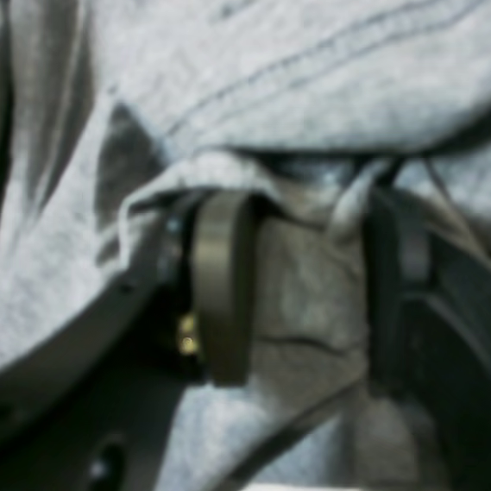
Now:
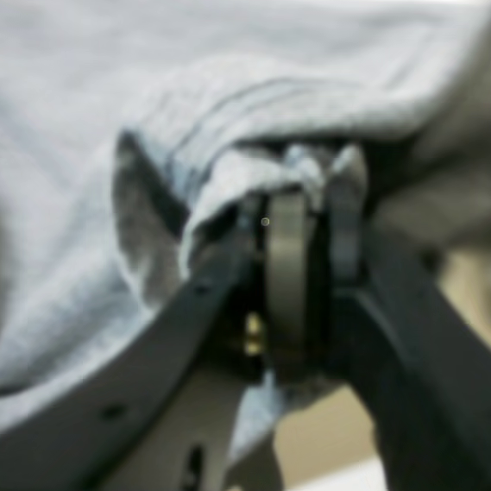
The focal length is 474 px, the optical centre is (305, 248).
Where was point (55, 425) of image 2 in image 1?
on the gripper
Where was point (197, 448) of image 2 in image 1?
on the gripper
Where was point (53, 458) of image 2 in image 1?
on the gripper
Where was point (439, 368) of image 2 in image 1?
on the gripper
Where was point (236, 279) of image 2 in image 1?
on the gripper
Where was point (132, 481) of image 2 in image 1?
on the gripper
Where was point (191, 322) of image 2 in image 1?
on the gripper
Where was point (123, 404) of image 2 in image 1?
on the gripper
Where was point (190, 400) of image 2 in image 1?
on the gripper
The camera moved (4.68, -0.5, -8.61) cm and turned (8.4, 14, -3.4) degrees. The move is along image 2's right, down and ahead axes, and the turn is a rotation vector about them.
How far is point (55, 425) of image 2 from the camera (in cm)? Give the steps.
Same point in image 1: it moves with the camera, so can't triangulate
Estimated depth ≈ 5.6 cm
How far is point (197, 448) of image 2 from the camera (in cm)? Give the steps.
Same point in image 1: it moves with the camera, so can't triangulate
Estimated depth ≈ 7.3 cm
